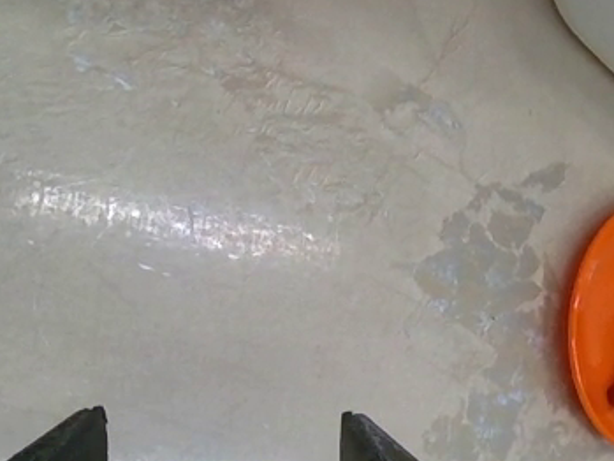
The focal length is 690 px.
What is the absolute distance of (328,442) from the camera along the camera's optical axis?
314mm

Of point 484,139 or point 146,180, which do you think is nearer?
point 146,180

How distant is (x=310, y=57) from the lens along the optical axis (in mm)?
321

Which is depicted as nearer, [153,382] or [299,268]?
[153,382]

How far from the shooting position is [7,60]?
26.0cm

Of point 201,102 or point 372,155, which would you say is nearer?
point 201,102

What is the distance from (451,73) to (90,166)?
187 millimetres

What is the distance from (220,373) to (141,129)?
0.108m

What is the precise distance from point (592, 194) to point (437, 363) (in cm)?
13.9

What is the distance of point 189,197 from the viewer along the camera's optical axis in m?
0.290

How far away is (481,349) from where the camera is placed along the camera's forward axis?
359 millimetres

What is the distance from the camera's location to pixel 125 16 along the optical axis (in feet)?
0.927

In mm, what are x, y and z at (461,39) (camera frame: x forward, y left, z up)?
(362, -77, 94)

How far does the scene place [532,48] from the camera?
15.09 inches

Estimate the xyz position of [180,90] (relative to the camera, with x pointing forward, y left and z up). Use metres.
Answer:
(0.291, 0.053, 0.058)

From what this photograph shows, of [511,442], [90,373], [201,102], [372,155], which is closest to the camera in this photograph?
[90,373]

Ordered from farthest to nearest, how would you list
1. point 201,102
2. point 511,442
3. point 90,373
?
point 511,442 > point 201,102 > point 90,373

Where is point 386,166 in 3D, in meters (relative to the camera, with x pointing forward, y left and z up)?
(0.337, -0.037, 0.030)

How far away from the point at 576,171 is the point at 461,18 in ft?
0.352

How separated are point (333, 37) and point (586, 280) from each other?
0.614ft

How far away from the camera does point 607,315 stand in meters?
0.394

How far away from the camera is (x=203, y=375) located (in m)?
0.287

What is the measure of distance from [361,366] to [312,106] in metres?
0.123
